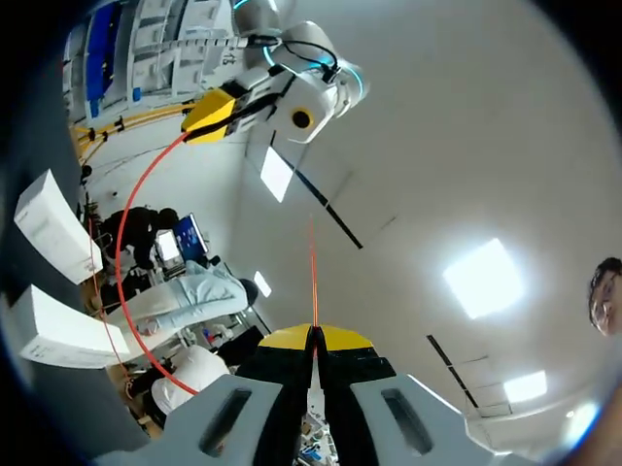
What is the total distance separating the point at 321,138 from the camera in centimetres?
190.8

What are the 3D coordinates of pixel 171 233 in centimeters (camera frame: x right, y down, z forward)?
(-188.2, -4.9, 219.0)

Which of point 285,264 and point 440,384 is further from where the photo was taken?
point 285,264

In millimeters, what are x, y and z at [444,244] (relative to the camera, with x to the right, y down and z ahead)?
(1040, 56, 1427)

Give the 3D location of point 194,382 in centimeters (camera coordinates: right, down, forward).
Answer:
(-76.0, 90.8, 87.3)

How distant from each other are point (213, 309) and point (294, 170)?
6.253 feet

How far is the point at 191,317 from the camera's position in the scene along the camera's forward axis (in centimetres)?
85.5

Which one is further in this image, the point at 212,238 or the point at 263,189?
the point at 212,238

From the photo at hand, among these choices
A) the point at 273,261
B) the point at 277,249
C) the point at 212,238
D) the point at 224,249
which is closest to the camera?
the point at 277,249

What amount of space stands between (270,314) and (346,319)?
3.236m

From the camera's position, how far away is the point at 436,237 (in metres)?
1.463

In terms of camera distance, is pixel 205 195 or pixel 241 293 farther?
pixel 205 195

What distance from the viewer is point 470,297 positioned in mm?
1301

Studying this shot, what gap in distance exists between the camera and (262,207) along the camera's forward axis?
131.17 inches

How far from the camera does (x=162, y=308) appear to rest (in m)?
0.803

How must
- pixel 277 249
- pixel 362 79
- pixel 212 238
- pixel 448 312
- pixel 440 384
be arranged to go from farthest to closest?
1. pixel 212 238
2. pixel 277 249
3. pixel 440 384
4. pixel 448 312
5. pixel 362 79

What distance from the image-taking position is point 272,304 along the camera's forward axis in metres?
4.892

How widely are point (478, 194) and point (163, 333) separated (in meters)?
2.193

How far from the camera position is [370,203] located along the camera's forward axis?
1818mm

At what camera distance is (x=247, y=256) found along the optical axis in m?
4.949

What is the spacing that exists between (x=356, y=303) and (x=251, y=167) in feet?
8.691

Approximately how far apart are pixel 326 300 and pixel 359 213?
63.27 inches

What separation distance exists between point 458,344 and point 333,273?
1.777 metres
